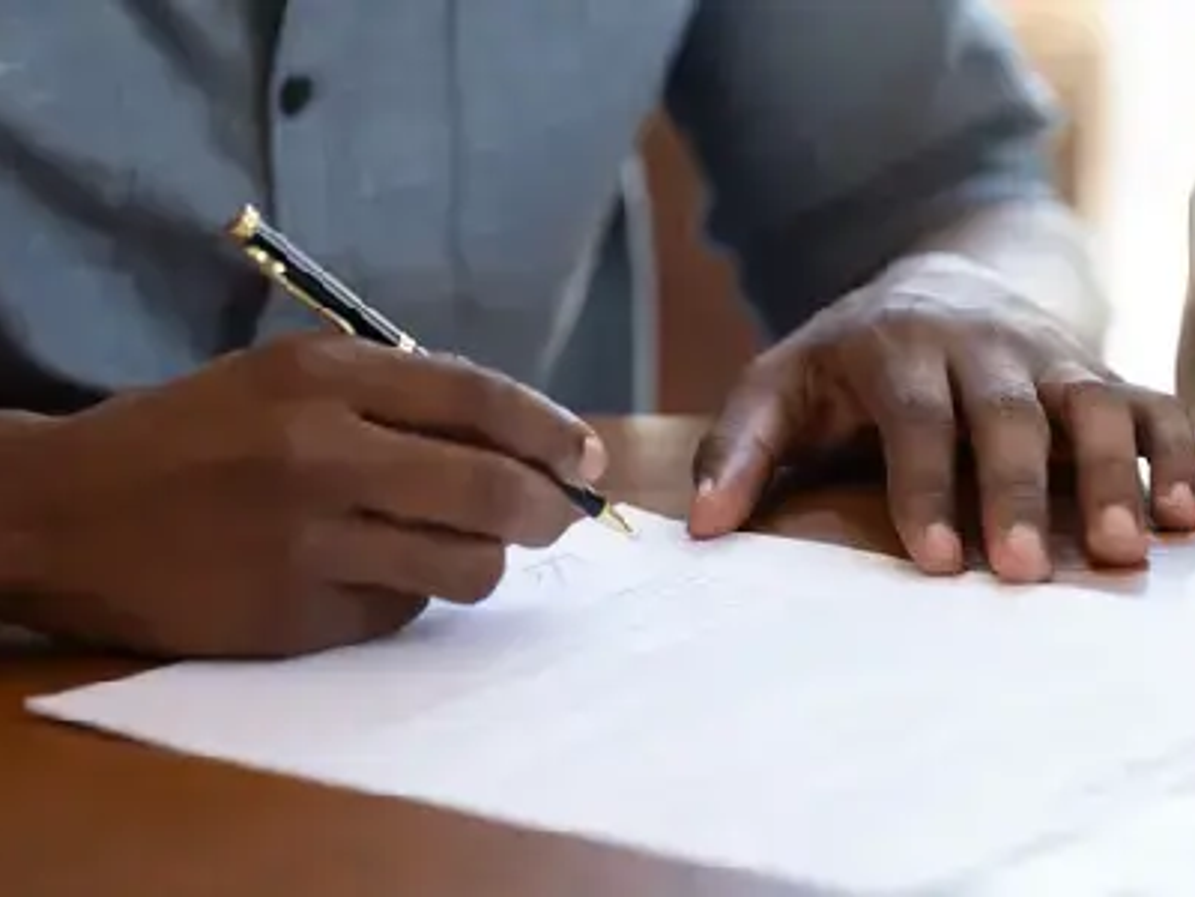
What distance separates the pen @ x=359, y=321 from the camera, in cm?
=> 100.8
